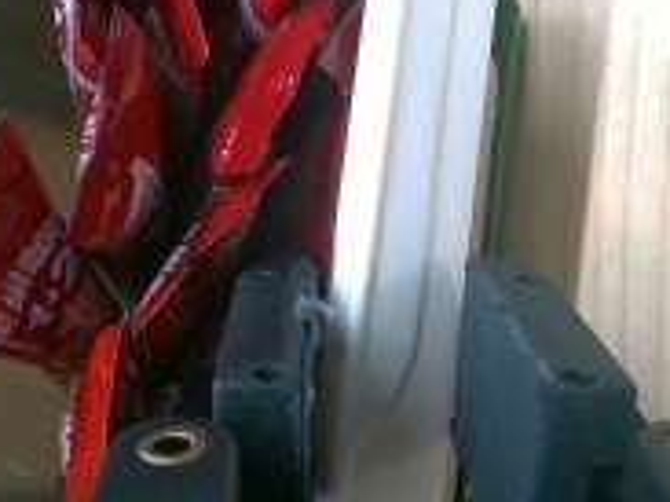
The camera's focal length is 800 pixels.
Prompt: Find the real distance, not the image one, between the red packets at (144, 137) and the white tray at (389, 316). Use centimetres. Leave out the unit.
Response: 4

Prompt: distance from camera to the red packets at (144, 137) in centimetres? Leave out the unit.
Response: 10

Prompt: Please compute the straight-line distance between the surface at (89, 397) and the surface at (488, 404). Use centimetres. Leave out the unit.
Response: 5

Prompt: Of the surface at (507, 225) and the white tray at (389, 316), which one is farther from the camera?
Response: surface at (507, 225)

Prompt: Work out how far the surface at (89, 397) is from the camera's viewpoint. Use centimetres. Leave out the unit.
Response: 9

